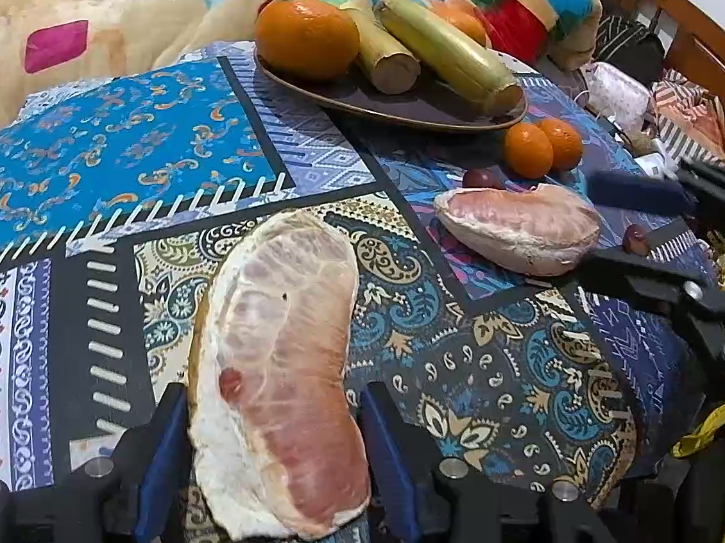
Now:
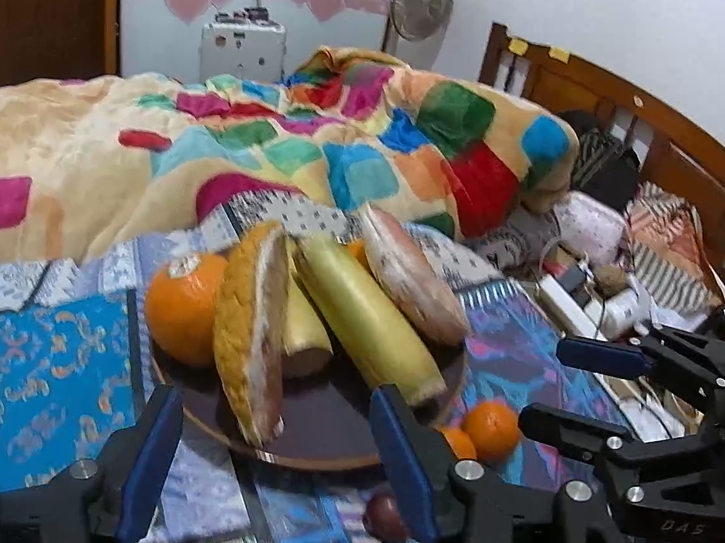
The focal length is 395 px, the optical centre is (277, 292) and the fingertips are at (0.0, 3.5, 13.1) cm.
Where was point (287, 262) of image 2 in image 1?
[371, 13]
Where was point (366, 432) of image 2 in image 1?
[459, 121]
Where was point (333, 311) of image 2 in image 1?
[419, 37]
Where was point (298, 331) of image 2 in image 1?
[392, 47]
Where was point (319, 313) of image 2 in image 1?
[405, 44]
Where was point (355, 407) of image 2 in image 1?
[443, 112]
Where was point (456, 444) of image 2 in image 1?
[532, 135]
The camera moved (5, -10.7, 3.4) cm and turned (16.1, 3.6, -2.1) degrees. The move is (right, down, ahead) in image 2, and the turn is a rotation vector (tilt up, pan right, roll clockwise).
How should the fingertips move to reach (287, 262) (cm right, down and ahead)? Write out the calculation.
In image 1: (371, 13)
Lens distortion: too large to triangulate
Depth by eye ≈ 21.5 cm
Right of the camera = (x - centre x) · depth / focal length = (287 - 277) · 21.5 / 395 = 0.5 cm
Down from the camera = (y - centre y) · depth / focal length = (262 - 292) · 21.5 / 395 = -1.6 cm
Offset = (right, down, depth) - fingertips = (0.5, -1.6, 21.5) - (0.0, 3.5, 13.1) = (0.5, -5.1, 8.4) cm
Between the fingers? no
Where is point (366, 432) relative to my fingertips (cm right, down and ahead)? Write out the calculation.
In image 1: (459, 121)
Lens distortion: too large to triangulate
Depth by eye ≈ 19.0 cm
Right of the camera ≈ 4.5 cm
Down from the camera ≈ 7.2 cm
Offset = (right, down, depth) - fingertips = (4.5, 7.2, 19.0) - (0.0, 3.5, 13.1) = (4.5, 3.7, 5.9) cm
Between the fingers? no
